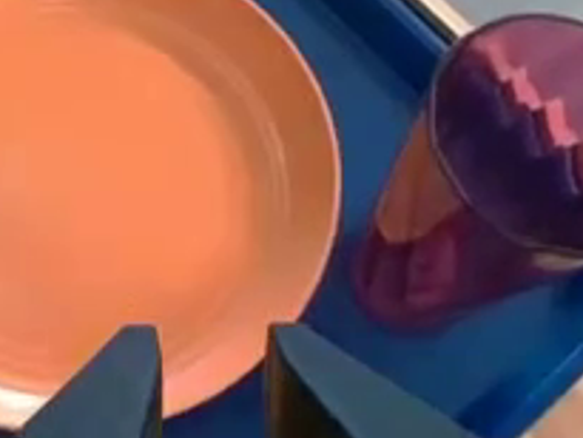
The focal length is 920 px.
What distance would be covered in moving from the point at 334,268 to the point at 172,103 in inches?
4.57

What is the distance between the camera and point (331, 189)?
438mm

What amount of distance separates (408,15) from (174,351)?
0.717 feet

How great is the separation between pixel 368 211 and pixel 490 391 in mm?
102

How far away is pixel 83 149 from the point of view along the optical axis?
451 mm

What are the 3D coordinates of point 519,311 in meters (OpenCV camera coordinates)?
(0.107, 0.044, 0.472)

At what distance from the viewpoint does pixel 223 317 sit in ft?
1.40

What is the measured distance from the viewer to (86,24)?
1.552 ft

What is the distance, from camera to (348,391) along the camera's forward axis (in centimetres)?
8.8

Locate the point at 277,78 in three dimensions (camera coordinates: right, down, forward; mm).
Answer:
(-9, -70, 462)

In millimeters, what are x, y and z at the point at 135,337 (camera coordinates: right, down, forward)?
(-18, 13, 101)

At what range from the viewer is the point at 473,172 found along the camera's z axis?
0.32m

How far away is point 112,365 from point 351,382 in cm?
2.3

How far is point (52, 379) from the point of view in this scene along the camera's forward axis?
401mm

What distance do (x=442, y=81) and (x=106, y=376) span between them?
0.25 metres

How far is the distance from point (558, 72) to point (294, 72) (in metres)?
0.15

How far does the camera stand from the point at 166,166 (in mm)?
456

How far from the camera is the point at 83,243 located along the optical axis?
43.4cm
